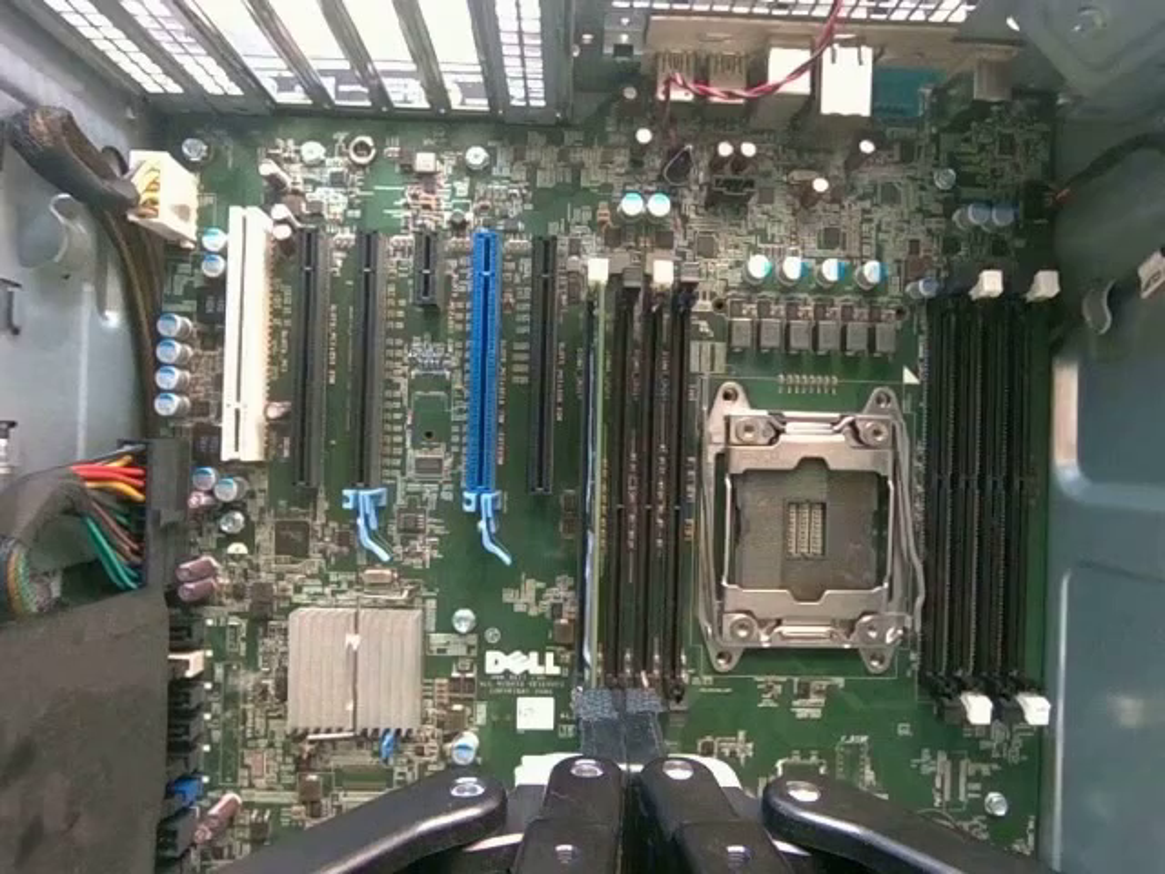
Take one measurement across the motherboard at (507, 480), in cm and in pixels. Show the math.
Actual size ≈ 30.8 cm
Opposite edges: (192, 488), (1043, 469)
Apparent size = √((1043 − 192)² + (488 − 469)²) = 851 px
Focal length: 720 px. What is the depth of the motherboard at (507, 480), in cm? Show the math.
Depth = focal length × actual size ÷ apparent size = 720 × 30.8 ÷ 851 = 26.1 cm
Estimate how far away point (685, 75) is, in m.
0.246
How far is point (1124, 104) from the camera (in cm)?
22.0
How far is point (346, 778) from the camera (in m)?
0.255
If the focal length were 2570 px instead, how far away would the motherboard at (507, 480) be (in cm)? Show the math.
Depth = focal length × actual size ÷ apparent size = 2570 × 30.8 ÷ 851 = 93.0 cm
